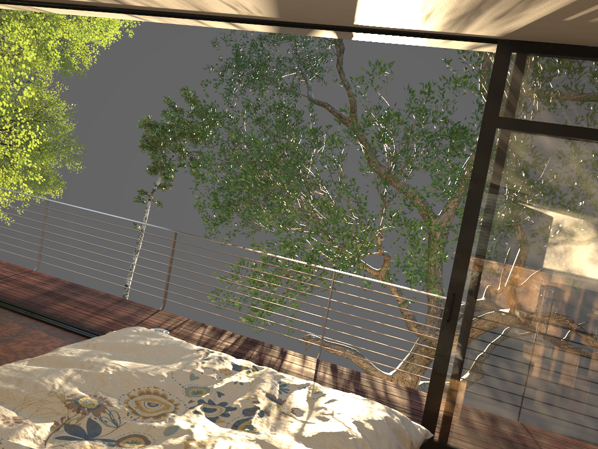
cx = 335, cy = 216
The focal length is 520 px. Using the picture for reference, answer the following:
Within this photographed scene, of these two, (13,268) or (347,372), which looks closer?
(347,372)

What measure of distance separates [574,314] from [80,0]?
3.88 metres

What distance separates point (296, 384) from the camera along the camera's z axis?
7.63 ft

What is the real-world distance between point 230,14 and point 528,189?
2.18 meters

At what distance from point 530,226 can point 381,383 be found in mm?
1901

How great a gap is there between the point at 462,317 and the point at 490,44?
170 cm

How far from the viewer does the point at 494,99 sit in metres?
2.94

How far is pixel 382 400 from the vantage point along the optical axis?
378cm

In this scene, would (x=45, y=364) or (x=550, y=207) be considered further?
(x=550, y=207)

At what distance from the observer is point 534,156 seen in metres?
2.88

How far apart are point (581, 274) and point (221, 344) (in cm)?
285

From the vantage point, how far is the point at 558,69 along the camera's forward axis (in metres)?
2.83

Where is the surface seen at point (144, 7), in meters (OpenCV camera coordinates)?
(-1.33, -1.46, 3.61)

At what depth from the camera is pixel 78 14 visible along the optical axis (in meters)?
4.84

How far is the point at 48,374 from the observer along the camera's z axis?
1.93 m

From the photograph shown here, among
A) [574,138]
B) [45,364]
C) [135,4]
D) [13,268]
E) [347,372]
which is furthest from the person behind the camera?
[13,268]

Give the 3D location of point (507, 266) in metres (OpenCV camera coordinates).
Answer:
(0.98, 0.28, 2.93)

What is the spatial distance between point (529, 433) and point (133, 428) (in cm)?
217

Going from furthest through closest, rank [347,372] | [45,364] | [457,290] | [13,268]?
[13,268] > [347,372] > [457,290] > [45,364]

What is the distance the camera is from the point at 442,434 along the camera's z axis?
305cm

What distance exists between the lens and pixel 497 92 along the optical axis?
2.94 metres

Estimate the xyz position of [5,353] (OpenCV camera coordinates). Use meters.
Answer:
(-2.18, 0.91, 3.42)
